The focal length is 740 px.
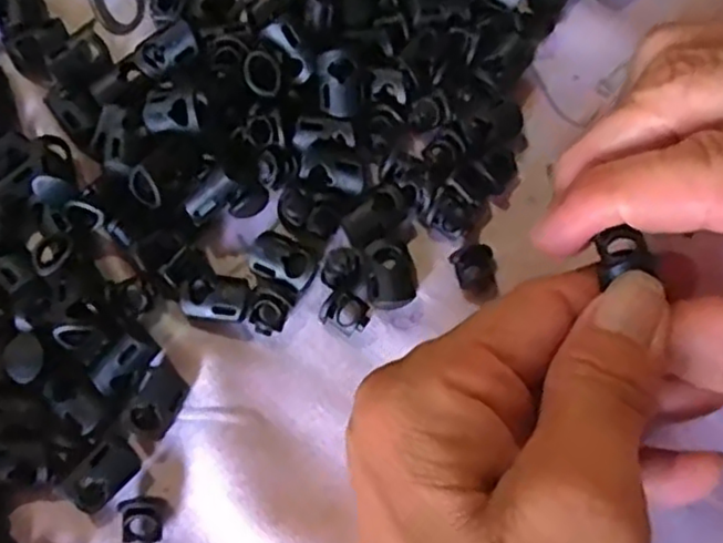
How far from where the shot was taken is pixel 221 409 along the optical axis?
213 mm

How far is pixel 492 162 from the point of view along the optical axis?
0.762ft

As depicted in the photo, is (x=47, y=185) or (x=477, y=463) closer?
(x=477, y=463)

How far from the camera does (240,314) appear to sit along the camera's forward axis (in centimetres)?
21.8

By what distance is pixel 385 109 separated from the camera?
0.760ft

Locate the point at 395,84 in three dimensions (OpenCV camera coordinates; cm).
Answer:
(1.1, -5.9, 23.3)

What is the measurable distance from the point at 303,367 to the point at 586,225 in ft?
0.30

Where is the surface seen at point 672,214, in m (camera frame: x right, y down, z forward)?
(0.069, -0.013, 0.166)

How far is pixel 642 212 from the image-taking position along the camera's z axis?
169mm

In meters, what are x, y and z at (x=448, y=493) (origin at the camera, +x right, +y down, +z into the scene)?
(0.017, 0.043, 0.144)

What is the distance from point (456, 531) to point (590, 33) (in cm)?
17.7

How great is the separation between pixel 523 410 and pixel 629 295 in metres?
0.04

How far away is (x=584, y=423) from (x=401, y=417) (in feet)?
0.12

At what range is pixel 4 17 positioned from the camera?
0.791 feet

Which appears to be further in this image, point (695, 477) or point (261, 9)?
point (261, 9)

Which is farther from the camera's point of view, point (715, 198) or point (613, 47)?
point (613, 47)

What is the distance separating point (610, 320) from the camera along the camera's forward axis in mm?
170

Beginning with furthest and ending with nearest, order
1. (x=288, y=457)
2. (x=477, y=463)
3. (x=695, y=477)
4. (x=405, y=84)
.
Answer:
(x=405, y=84), (x=288, y=457), (x=695, y=477), (x=477, y=463)

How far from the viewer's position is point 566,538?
0.13 m

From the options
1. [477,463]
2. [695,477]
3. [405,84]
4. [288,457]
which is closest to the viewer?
[477,463]

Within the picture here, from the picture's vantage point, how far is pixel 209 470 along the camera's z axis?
20.9 centimetres

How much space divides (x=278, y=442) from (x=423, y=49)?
13.1cm

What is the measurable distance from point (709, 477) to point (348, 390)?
98 mm
